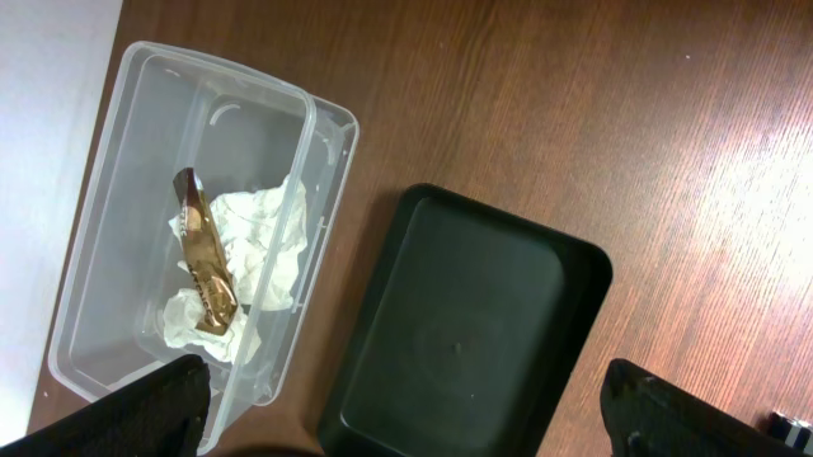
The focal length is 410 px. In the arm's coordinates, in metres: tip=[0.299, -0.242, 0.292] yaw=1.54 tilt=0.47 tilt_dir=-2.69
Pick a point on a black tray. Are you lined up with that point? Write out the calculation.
Black tray: pixel (487, 290)
Going straight down, the gripper lands at: (478, 261)
Gap right in the picture: about 0.008 m
Gap up in the picture: about -0.027 m
Picture right, in the arm's axes = (cos(yaw), sin(yaw)) = (cos(1.54), sin(1.54)) = (0.031, 1.000)
Picture up, in the arm's axes = (-sin(yaw), cos(yaw)) = (-1.000, 0.031)
Move = gap right * picture right + gap up * picture up = 0.008 * (0.031, 1.000) + (-0.027) * (-1.000, 0.031) = (0.027, 0.007) m
Goal = tip + move = (0.299, -0.242) + (0.027, 0.007) = (0.326, -0.235) m
Length of the move = sqrt(0.027^2 + 0.007^2) = 0.028 m
Lined up (within 0.02 m)? 0.028 >= 0.02, so no
